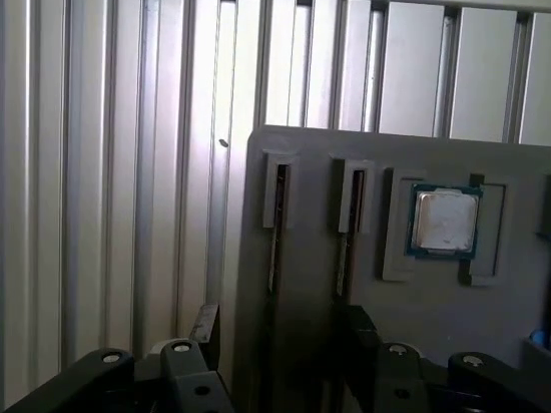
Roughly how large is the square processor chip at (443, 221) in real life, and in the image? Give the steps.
True size: about 3.6 cm
Edge pixels: (440, 256), (447, 187)
Size in pixels = sqrt((447 - 440)^2 + (256 - 187)^2) = 69 px
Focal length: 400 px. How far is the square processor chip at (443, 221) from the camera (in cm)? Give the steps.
Depth = focal length * true size / size in pixels = 400 * 3.6 / 69 = 20.9 cm
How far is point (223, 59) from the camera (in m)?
0.207
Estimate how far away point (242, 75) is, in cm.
20.7
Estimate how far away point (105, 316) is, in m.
0.217
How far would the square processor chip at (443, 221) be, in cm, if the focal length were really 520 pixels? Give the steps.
Depth = focal length * true size / size in pixels = 520 * 3.6 / 69 = 27.1 cm
